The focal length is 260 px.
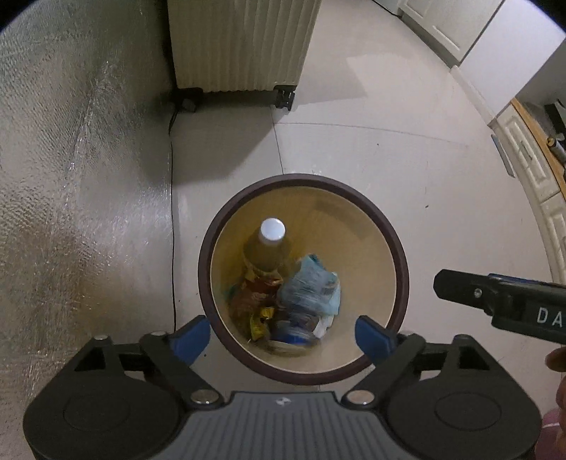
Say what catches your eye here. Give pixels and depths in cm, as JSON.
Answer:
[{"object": "bottle", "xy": [268, 249], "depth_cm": 34.9}, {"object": "bin", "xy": [398, 255], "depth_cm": 31.2}, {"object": "suitcase", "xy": [240, 42], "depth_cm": 46.9}, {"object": "blue bag", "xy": [311, 287], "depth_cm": 44.5}]

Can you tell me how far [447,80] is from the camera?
1.020 metres

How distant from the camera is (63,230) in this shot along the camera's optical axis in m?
0.153

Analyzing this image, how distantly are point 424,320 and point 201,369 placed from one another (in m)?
0.522

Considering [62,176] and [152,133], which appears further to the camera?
[152,133]

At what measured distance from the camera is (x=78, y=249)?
17.7cm

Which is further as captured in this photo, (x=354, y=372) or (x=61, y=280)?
(x=354, y=372)

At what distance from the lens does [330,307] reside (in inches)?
17.32

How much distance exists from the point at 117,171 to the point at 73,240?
139 mm

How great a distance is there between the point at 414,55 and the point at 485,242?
3.899 ft

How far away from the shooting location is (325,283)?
448mm

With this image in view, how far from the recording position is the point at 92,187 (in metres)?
0.203

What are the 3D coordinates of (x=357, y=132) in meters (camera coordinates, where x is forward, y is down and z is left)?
(0.717, -0.386, -0.227)

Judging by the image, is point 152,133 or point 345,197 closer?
point 345,197

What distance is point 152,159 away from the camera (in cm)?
41.9

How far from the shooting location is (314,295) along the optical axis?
438mm

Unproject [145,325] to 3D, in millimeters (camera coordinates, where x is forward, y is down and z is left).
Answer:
(322, 91, 189)

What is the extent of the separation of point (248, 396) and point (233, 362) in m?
0.465
